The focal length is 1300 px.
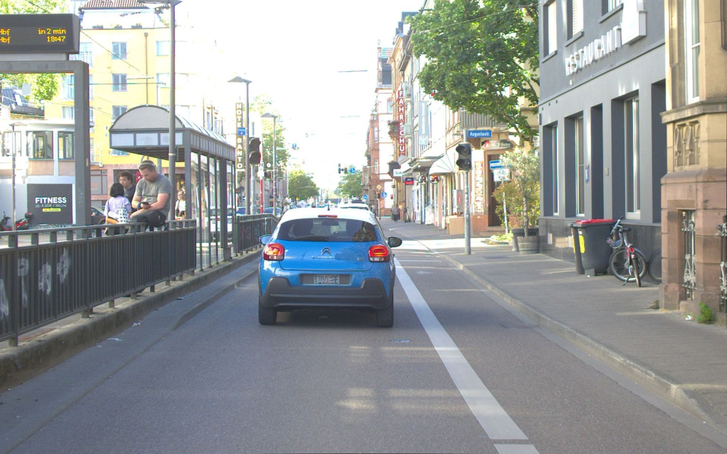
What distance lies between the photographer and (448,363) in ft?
41.5

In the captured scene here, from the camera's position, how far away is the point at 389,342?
47.0 ft

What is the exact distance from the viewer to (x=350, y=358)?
42.1 ft

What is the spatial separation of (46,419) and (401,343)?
18.9 feet

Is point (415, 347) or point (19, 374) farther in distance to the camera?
point (415, 347)

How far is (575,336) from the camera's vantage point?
15.1 metres

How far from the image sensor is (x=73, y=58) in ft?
45.6

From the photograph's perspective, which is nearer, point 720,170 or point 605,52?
point 720,170

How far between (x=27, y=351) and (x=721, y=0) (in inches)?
361

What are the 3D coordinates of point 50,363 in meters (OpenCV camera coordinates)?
(-2.65, 1.20, 11.09)

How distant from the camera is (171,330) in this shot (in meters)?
14.6

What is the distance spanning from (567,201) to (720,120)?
1853cm

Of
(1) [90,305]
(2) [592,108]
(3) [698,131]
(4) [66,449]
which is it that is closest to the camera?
(4) [66,449]

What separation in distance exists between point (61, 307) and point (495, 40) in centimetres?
3231

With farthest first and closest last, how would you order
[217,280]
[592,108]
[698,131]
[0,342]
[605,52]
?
[592,108] > [605,52] > [217,280] > [698,131] > [0,342]

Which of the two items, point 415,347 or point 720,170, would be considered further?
point 720,170

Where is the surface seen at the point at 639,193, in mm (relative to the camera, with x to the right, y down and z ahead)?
(5384, -553, 25113)

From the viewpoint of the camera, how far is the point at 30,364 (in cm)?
1043

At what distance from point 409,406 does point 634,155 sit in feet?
52.4

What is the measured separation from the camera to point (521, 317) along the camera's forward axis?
17603mm

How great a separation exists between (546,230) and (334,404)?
2504cm

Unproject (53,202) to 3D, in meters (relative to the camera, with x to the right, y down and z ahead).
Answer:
(-17.88, -1.14, 75.39)

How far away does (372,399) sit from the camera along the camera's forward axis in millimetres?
10321
